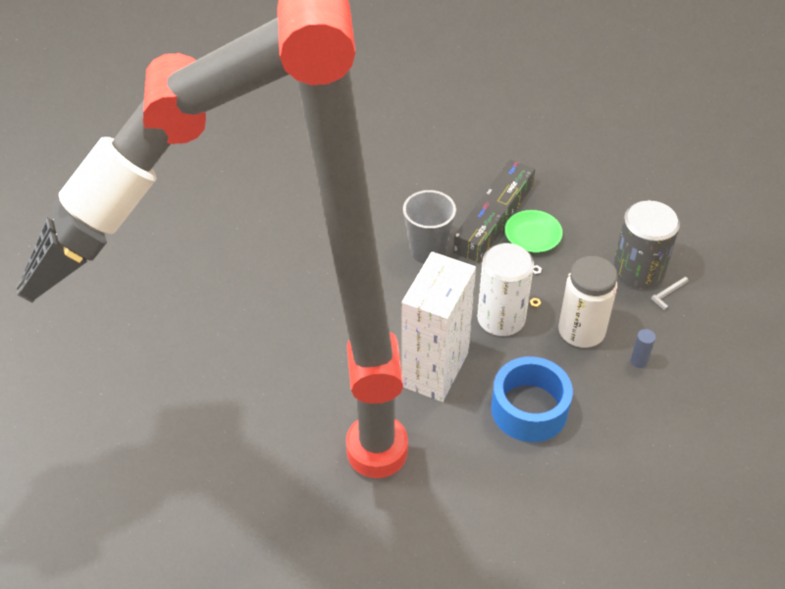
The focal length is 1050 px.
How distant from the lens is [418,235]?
1.46 m

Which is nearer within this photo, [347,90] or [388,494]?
[347,90]

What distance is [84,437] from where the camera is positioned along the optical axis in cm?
132.8

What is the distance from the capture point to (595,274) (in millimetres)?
1336

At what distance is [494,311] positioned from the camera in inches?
54.67

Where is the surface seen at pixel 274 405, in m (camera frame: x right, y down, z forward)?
(-0.153, 0.144, 1.357)

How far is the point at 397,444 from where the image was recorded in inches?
50.34

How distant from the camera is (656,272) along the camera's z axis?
1.45 meters

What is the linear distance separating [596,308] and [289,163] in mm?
567

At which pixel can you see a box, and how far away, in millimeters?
(437, 325), 1244 millimeters

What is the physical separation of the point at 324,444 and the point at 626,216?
51.0 cm

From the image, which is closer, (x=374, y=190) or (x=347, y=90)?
(x=347, y=90)

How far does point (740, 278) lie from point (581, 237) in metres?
0.23

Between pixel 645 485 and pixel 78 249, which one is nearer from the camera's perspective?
pixel 78 249

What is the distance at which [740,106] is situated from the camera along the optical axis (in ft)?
5.68

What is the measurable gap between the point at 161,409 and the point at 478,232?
0.51 meters

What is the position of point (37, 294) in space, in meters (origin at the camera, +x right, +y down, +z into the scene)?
(-0.343, 0.000, 1.013)

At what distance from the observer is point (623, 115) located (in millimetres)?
1720
